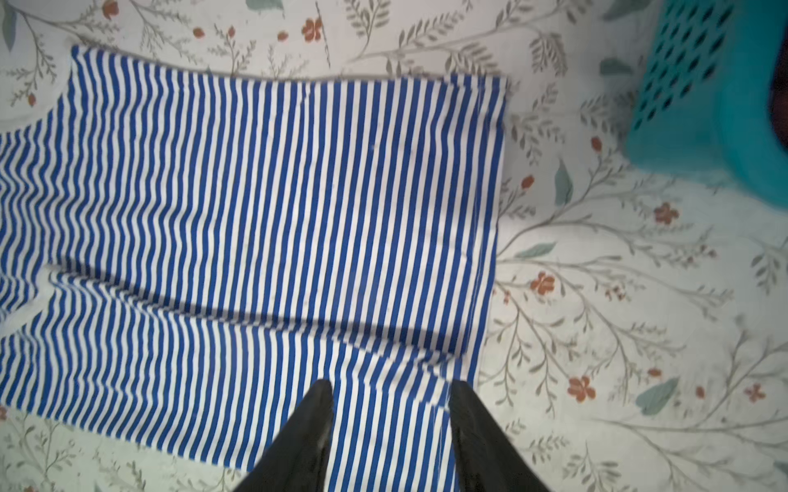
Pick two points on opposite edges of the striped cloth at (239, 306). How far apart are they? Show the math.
Actual size ~ 29.3 cm
Edges: (228, 465), (255, 80)
Size in pixels = sqrt((255 - 228)**2 + (465 - 80)**2) = 386 px
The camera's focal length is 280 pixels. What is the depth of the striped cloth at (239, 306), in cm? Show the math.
Distance = focal length * actual size / size in pixels = 280 * 29.3 / 386 = 21.3 cm
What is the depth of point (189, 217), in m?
0.22
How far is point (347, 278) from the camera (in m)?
0.21
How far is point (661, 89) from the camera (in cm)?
15.1
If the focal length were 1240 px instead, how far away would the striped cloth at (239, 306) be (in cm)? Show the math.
Distance = focal length * actual size / size in pixels = 1240 * 29.3 / 386 = 94.1 cm
